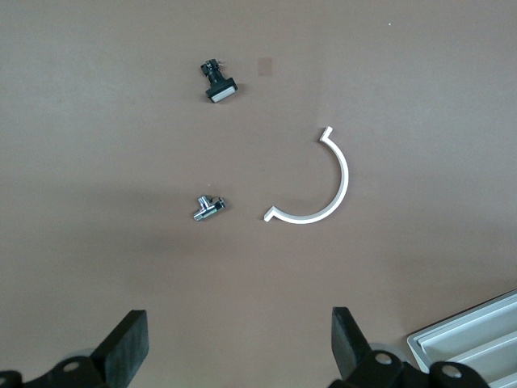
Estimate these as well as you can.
> Is the white curved strip at [273, 212] less than 20 centimeters from where the fingers end?
no
